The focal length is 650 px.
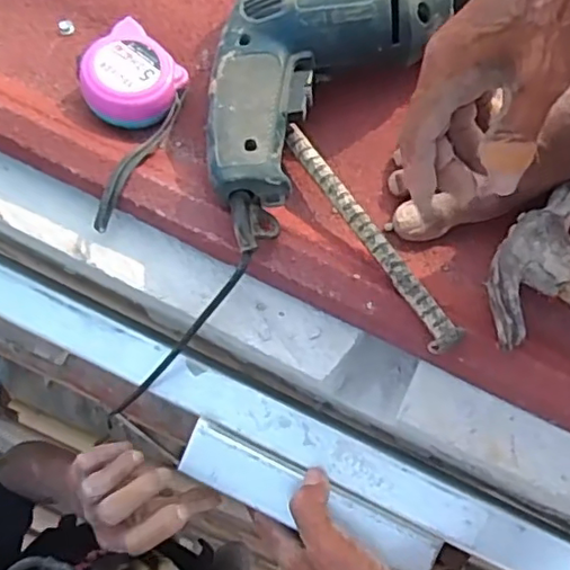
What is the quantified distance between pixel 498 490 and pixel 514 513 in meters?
0.02

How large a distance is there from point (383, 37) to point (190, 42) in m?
0.15

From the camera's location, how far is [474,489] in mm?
448

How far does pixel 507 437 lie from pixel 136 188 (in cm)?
29.0

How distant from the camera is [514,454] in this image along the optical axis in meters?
0.41

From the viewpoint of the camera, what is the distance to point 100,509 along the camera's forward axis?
1.477 ft

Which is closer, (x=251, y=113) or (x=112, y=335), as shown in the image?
(x=251, y=113)

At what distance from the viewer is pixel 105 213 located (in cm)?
43.7

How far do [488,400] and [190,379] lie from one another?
0.21 metres

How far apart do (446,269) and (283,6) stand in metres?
0.20

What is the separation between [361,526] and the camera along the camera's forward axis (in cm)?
44.4

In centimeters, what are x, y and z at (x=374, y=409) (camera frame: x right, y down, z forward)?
(6.4, 8.9, 46.0)

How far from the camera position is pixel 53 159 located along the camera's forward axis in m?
0.44

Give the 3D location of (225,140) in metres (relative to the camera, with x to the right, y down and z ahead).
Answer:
(-0.037, -0.090, 0.412)

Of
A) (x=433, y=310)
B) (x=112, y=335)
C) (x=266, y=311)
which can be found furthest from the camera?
(x=112, y=335)

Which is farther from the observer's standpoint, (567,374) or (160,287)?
(160,287)

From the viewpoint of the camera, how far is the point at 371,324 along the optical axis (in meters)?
0.42

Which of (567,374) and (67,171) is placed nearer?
(567,374)

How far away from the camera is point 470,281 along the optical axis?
44.4 cm

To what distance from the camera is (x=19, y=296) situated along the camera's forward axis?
0.50 meters

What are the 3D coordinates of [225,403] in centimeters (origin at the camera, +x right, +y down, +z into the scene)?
(-4.3, 8.7, 47.0)

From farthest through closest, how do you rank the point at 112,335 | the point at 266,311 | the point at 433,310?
the point at 112,335 > the point at 266,311 > the point at 433,310

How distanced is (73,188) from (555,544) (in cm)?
41.4
